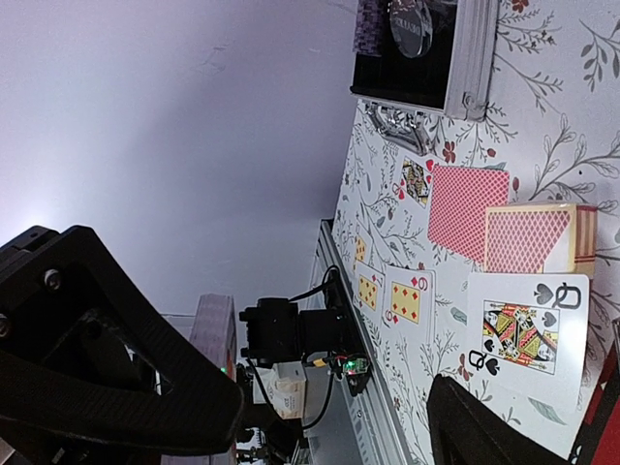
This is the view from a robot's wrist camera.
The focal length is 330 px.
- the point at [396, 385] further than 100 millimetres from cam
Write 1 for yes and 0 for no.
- 1
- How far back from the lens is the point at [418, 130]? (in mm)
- 242 millimetres
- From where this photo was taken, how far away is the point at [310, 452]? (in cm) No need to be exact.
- 69 centimetres
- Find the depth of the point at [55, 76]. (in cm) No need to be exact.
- 37 centimetres
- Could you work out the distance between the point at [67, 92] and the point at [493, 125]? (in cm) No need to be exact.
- 56 centimetres
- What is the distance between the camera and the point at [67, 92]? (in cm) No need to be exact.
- 39 centimetres
